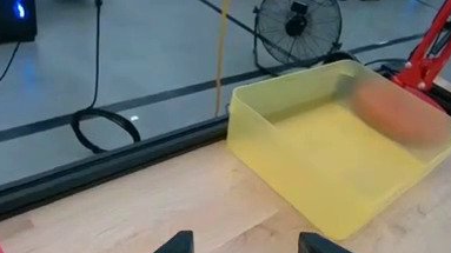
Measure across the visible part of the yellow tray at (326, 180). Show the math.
Real size ≈ 18.9 cm
Opposite edges: (280, 78), (405, 190)
Size in pixels = √((405 − 280)² + (190 − 78)²) = 168 px
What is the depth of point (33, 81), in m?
1.884
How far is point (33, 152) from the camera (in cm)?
153.2
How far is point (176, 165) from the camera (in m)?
0.395
